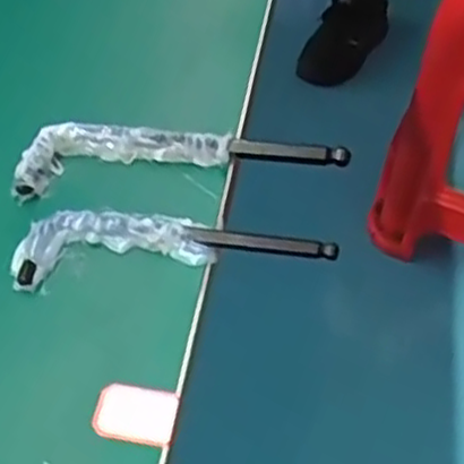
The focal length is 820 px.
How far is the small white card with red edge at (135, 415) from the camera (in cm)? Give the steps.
Edges: (95, 408), (175, 421)
True size ≈ 3.6 cm
Apparent size = √((175 - 95)² + (421 - 408)²) = 81 px
Distance from the camera = focal length · true size / apparent size = 820 · 3.6 / 81 = 36.4 cm
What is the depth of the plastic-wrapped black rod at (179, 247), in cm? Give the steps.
Edges: (13, 278), (334, 243)
True size ≈ 16.3 cm
Apparent size = √((334 - 13)² + (278 - 243)²) = 323 px
Distance from the camera = focal length · true size / apparent size = 820 · 16.3 / 323 = 41.4 cm
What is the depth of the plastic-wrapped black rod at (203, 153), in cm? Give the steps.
Edges: (11, 183), (345, 147)
True size ≈ 18.7 cm
Apparent size = √((345 - 11)² + (183 - 147)²) = 336 px
Distance from the camera = focal length · true size / apparent size = 820 · 18.7 / 336 = 45.6 cm
